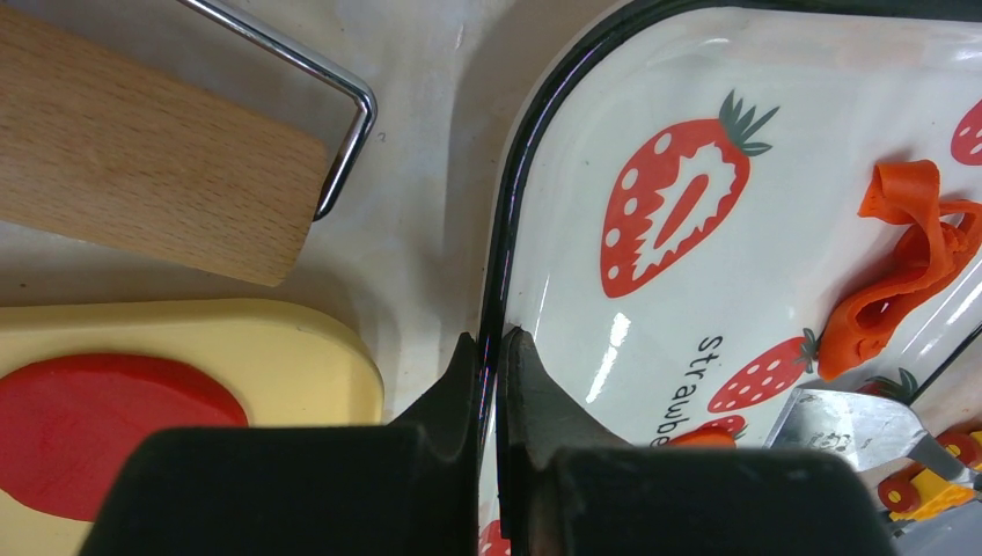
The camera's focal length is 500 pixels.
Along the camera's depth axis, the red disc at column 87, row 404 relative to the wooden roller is farther.
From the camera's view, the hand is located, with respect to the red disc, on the right.
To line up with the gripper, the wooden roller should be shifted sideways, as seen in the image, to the right.
